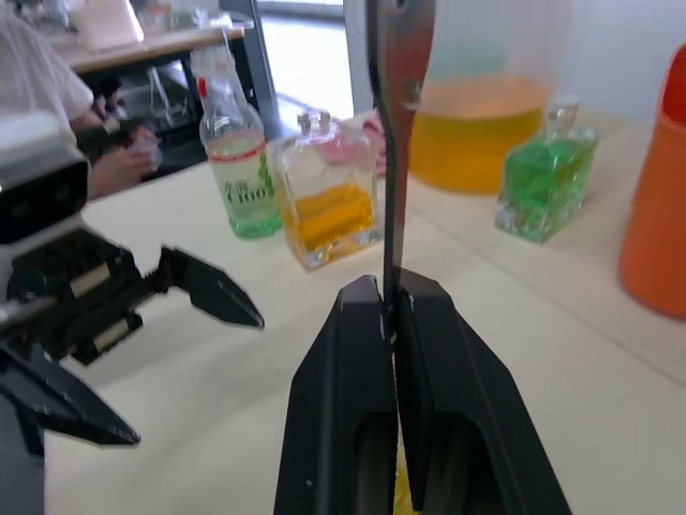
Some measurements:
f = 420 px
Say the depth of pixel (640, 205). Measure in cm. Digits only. 31.0
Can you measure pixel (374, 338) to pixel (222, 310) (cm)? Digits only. 17.2
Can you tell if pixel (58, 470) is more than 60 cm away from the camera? No
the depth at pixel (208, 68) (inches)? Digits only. 15.3
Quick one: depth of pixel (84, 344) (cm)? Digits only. 20.4
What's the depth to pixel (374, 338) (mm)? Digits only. 68
